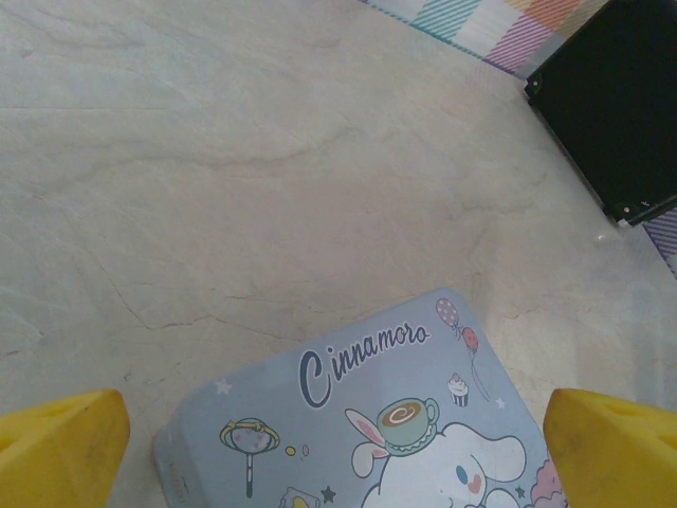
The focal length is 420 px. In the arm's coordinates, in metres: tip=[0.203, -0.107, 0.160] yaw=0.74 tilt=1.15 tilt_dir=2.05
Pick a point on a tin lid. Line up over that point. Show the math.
Tin lid: at (361, 423)
Where the gripper would land: (232, 462)
Gap right in the picture: about 0.054 m
Gap up in the picture: about 0.019 m
Picture right, in the arm's axes = (cos(yaw), sin(yaw)) = (cos(0.74), sin(0.74)) = (0.738, 0.674)
Picture up, in the arm's axes = (-sin(yaw), cos(yaw)) = (-0.674, 0.738)
Move = gap right * picture right + gap up * picture up = 0.054 * (0.738, 0.674) + 0.019 * (-0.674, 0.738) = (0.027, 0.050) m
Target = tip + move = (0.203, -0.107) + (0.027, 0.050) = (0.230, -0.057) m
Length of the move = sqrt(0.027^2 + 0.050^2) = 0.057 m
Lined up before the move (within 0.02 m)? 0.057 >= 0.02, so no
